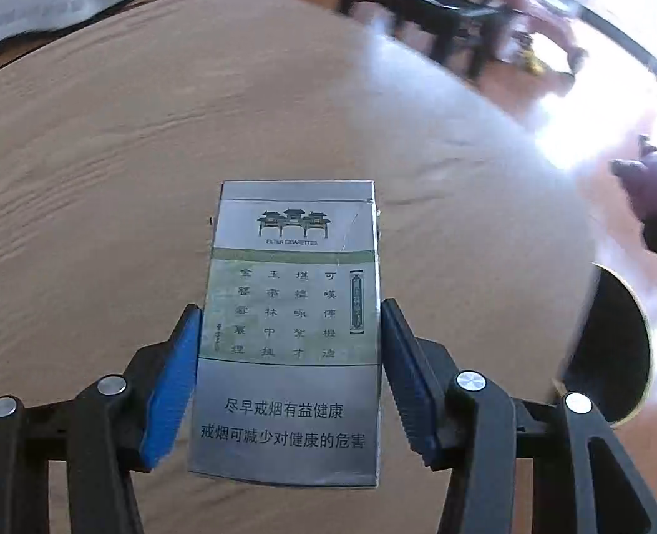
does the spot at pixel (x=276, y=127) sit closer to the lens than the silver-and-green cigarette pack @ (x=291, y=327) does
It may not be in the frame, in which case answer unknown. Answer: Nope.
